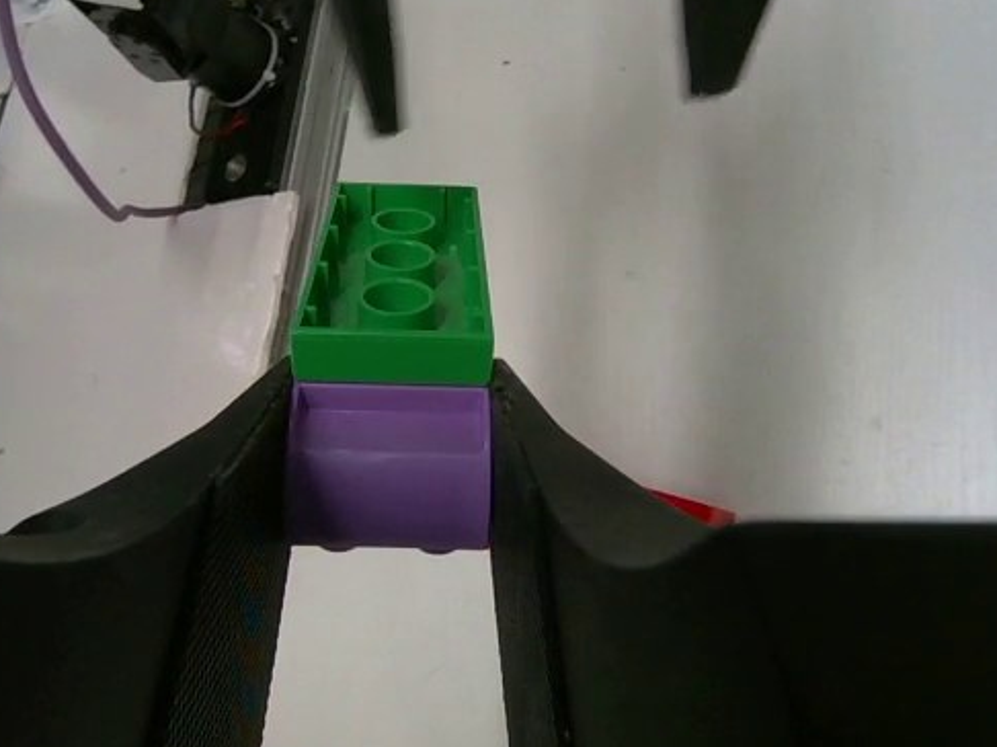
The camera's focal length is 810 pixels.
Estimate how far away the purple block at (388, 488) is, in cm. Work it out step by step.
True size ≈ 2.4 cm
Edge pixels: (387, 545), (392, 387)
Apparent size = √((392 - 387)² + (545 - 387)²) = 158 px
Distance from the camera = focal length × true size / apparent size = 810 × 2.4 / 158 = 12.3 cm
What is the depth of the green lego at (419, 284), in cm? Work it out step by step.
True size ≈ 3.1 cm
Edge pixels: (310, 281), (486, 287)
Apparent size = √((486 - 310)² + (287 - 281)²) = 176 px
Distance from the camera = focal length × true size / apparent size = 810 × 3.1 / 176 = 14.3 cm
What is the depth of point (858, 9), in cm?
35.4
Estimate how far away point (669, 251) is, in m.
0.372
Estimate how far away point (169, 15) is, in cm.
47.9
